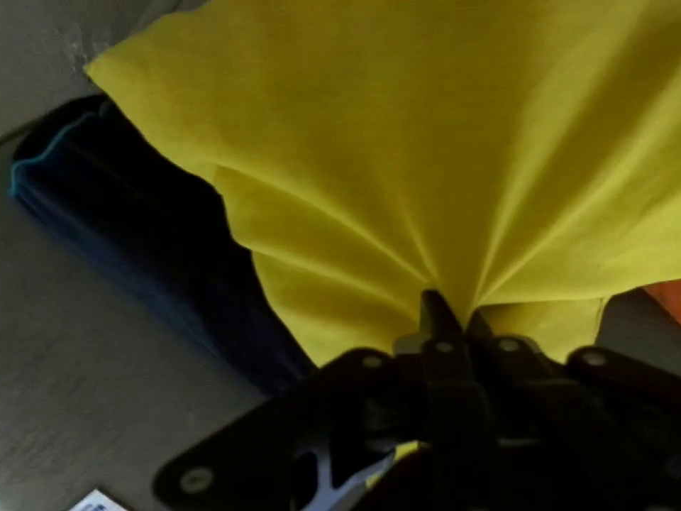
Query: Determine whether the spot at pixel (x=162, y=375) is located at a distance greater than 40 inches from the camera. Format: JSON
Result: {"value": false}
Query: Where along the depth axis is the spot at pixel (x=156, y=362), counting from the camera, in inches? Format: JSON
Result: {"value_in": 24.4}
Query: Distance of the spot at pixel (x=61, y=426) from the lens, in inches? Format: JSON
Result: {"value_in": 22.7}
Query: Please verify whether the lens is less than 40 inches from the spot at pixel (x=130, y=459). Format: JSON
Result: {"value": true}
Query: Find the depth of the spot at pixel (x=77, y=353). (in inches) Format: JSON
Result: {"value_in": 23.1}
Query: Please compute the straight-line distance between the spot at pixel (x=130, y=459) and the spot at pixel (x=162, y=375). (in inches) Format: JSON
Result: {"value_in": 3.8}
